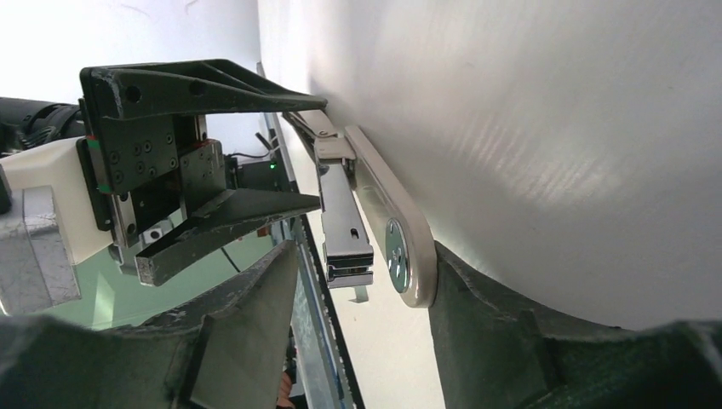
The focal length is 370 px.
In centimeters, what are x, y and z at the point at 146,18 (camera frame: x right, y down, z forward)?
(-40.0, -34.1, 66.3)

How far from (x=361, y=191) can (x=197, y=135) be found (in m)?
0.13

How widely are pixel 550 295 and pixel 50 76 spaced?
90.3cm

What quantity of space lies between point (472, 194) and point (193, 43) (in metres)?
0.77

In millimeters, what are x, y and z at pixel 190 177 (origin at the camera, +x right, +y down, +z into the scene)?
(-112, -17, 235)

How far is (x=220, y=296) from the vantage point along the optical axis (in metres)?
0.09

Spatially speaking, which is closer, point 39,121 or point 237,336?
point 237,336

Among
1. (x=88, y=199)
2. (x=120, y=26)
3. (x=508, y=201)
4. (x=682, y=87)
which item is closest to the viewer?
(x=682, y=87)

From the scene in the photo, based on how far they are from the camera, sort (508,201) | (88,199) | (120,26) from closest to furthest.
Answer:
1. (508,201)
2. (88,199)
3. (120,26)

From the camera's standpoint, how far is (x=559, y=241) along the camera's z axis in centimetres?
10.2

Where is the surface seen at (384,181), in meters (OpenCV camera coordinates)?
(0.009, -0.011, 0.165)

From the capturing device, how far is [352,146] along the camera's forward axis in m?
0.22

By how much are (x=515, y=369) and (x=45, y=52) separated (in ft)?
2.92

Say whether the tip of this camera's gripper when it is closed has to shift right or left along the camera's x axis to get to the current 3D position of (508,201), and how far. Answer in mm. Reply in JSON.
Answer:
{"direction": "right", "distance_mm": 49}

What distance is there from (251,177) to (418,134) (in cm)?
49.0

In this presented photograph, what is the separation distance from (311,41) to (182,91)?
178mm

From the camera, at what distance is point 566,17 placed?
90 millimetres

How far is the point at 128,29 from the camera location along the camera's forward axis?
0.67 meters

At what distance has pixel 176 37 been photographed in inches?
27.69

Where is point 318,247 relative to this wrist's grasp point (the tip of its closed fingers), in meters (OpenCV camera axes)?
(-0.054, 0.035, 0.300)

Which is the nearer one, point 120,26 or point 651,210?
point 651,210

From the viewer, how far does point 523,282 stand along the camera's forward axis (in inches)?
4.67

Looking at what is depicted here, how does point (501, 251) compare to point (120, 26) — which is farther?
point (120, 26)

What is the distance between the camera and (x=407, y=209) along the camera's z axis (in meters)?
0.14

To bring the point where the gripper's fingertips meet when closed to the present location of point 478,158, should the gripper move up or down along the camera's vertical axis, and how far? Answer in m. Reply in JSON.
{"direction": "up", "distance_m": 0.033}

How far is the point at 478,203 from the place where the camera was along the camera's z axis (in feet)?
0.44

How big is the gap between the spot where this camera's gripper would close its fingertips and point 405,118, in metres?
0.07
